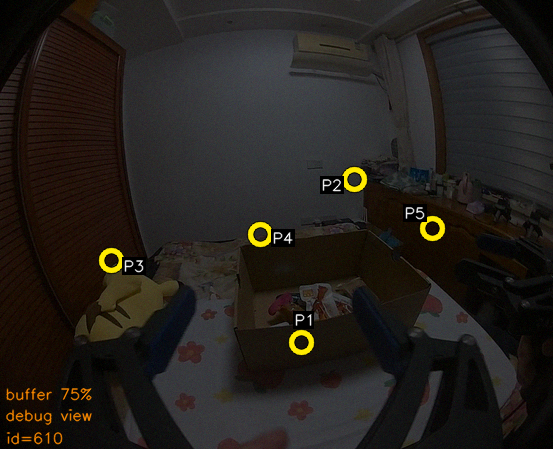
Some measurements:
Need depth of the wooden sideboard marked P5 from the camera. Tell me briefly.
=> 128.4 cm.
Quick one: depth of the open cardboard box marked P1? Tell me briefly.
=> I'd estimate 26.0 cm.
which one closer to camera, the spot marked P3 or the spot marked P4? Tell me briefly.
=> The spot marked P3 is nearer.
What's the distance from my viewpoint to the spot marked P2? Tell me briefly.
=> 221.8 cm, roughly.
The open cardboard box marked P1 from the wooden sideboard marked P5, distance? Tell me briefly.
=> I get 155.1 cm.
